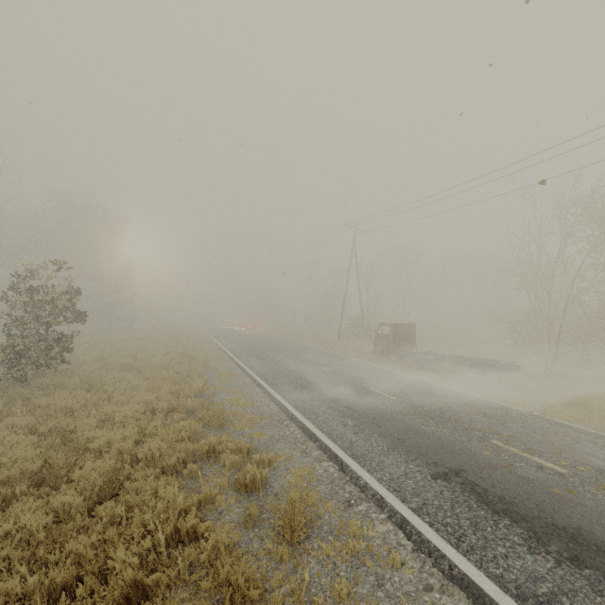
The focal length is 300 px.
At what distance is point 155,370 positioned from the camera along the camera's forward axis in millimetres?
14555

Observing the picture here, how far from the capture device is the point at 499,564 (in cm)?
381

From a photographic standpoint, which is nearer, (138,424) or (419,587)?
(419,587)

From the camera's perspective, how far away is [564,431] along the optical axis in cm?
812

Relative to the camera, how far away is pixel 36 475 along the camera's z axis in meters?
5.65

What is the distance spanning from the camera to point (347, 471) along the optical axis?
612cm

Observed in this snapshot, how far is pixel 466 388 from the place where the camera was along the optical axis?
1288cm

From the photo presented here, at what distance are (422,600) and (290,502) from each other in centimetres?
186

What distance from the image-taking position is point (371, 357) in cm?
2142

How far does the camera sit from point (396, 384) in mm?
12727

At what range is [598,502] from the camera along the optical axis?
16.3ft

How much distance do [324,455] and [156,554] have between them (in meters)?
3.69

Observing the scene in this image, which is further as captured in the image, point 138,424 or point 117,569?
point 138,424

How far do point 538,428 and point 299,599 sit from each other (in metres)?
8.03

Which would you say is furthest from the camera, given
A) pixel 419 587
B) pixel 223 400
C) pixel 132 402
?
pixel 223 400

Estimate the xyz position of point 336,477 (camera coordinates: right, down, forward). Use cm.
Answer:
(66, 346, 598)

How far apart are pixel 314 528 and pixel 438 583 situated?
5.37 ft

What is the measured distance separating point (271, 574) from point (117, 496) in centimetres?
308

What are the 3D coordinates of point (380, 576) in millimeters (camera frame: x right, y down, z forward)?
(985, 3458, 3822)

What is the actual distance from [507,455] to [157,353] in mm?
19303

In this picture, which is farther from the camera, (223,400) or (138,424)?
(223,400)

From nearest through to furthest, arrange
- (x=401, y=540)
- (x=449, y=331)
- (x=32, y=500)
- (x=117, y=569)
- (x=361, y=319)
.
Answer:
(x=117, y=569) → (x=401, y=540) → (x=32, y=500) → (x=361, y=319) → (x=449, y=331)
